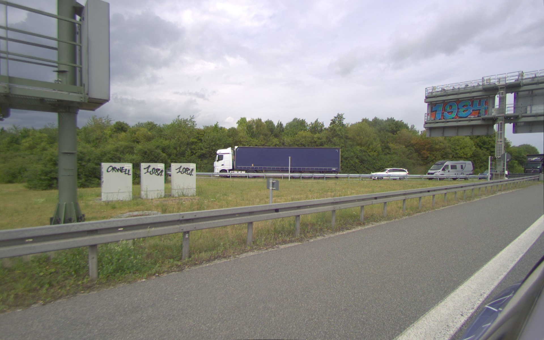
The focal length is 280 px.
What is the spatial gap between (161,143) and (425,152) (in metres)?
45.3

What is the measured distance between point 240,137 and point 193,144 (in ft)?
27.3

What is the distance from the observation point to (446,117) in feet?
115

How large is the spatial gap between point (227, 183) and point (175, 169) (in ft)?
32.6

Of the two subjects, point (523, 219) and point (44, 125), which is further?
point (44, 125)

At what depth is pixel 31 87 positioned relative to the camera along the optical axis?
13.6 ft

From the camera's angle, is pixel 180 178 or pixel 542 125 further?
pixel 542 125

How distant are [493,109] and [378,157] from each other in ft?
50.2

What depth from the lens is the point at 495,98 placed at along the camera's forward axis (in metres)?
31.5

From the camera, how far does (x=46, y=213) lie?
926 cm

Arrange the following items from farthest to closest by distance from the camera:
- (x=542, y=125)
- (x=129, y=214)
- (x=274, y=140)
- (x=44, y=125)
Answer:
(x=44, y=125), (x=274, y=140), (x=542, y=125), (x=129, y=214)

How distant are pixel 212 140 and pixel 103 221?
3794cm

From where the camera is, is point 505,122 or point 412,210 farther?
point 505,122

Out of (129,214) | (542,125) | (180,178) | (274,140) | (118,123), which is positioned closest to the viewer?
(129,214)

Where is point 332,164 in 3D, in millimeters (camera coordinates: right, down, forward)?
(8203, -293, 35841)

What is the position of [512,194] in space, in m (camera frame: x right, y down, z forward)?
(13.44, 1.45, 15.46)

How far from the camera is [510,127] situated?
29.6 m

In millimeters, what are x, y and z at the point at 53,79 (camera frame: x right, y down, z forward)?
(-3798, -1480, 4968)

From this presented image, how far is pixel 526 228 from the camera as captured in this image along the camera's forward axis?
6.79 metres

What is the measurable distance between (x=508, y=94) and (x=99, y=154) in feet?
134

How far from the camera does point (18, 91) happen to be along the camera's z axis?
13.3ft

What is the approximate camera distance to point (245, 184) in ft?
78.6

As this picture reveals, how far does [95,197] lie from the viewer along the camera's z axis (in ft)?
48.6
